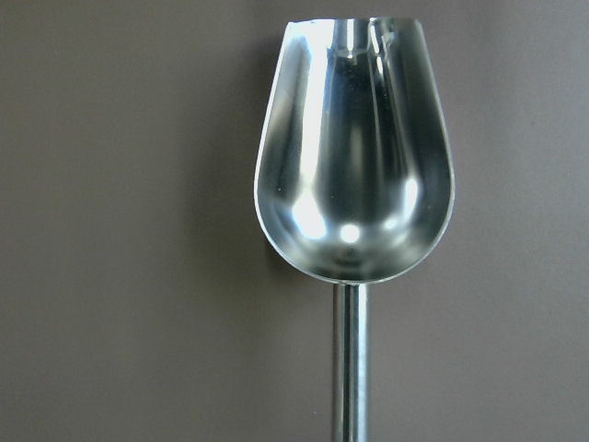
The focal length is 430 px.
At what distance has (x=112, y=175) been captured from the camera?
25.1 centimetres

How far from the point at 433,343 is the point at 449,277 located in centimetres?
3.9

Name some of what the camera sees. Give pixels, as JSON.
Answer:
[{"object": "scoop", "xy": [354, 166]}]

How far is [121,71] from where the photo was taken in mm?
246

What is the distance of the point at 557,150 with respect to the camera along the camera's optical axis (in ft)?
0.76

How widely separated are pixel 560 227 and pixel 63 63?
29.7cm

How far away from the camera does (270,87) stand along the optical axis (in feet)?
0.79

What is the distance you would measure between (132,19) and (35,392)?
0.766ft

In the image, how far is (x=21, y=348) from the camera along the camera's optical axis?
0.861ft

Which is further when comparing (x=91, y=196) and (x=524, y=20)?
(x=91, y=196)

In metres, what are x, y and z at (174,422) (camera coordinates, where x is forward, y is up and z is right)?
(0.258, -0.123, -0.074)

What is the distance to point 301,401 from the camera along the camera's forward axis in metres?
0.25

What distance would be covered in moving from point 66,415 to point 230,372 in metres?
0.11

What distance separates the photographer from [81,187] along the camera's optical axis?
0.25 meters

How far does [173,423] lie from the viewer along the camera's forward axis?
0.26 metres

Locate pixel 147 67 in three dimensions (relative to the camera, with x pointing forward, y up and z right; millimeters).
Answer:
(245, 88, -85)

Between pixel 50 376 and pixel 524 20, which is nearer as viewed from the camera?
pixel 524 20
